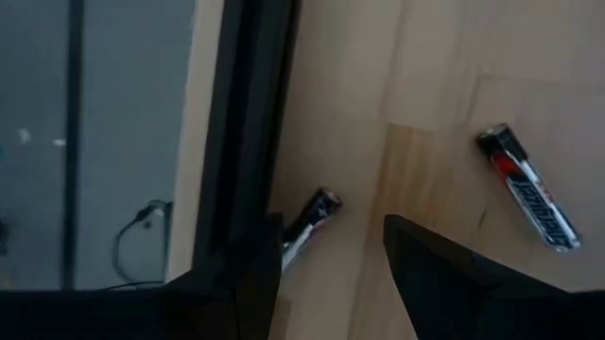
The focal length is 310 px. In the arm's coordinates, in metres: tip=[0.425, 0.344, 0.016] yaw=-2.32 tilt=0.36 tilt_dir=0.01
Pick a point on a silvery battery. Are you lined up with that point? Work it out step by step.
Silvery battery: pixel (307, 225)
Where the gripper would land: (335, 223)
Offset right in the image ≈ -0.009 m
Offset up in the image ≈ 0.000 m
Image right, in the arm's axes = (cos(yaw), sin(yaw)) = (cos(-2.32), sin(-2.32)) = (-0.681, -0.732)
Image up, in the arm's axes = (-sin(yaw), cos(yaw)) = (0.732, -0.681)
Move = offset right × image right + offset up × image up = -0.009 × (-0.681, -0.732) + 0.000 × (0.732, -0.681) = (0.006, 0.007) m
Goal = tip + move = (0.425, 0.344) + (0.006, 0.007) = (0.431, 0.351) m
Distance to move = √(0.006² + 0.007²) = 0.009 m
Lined up (within 0.02 m)? 0.009 < 0.02, so yes
